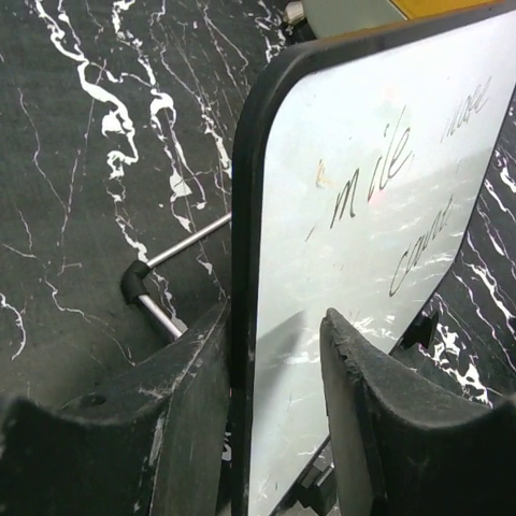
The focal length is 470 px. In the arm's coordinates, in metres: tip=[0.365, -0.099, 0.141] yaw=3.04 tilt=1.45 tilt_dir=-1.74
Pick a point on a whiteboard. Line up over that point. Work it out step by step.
Whiteboard: pixel (374, 110)
Where the gripper would land: (275, 321)
Error right in the image ~ 0.003 m
Error up in the image ~ 0.049 m
Image right, in the arm's axes = (cos(yaw), sin(yaw)) = (cos(3.04), sin(3.04)) = (-0.995, 0.101)
Image up, in the arm's axes = (-sin(yaw), cos(yaw)) = (-0.101, -0.995)
Move = error right * image right + error up * image up = 0.003 * (-0.995, 0.101) + 0.049 * (-0.101, -0.995) = (-0.008, -0.048) m
New position = tip + move = (0.365, -0.099) + (-0.008, -0.048) = (0.357, -0.147) m
Length of the move = sqrt((-0.008)**2 + (-0.048)**2) = 0.049 m
Lined up to begin with (within 0.02 m)? 0.049 >= 0.02, so no
